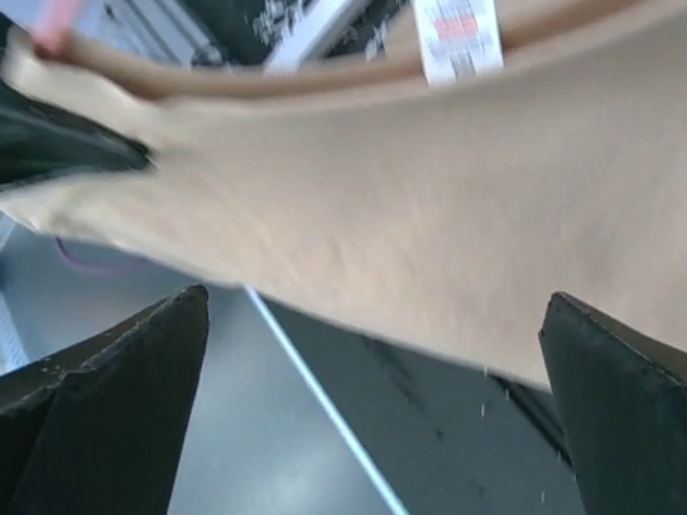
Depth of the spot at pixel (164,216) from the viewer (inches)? 9.5
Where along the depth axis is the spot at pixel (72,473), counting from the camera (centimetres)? 8.9
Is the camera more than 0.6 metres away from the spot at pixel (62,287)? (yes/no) yes
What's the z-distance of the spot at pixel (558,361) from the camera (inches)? 5.3
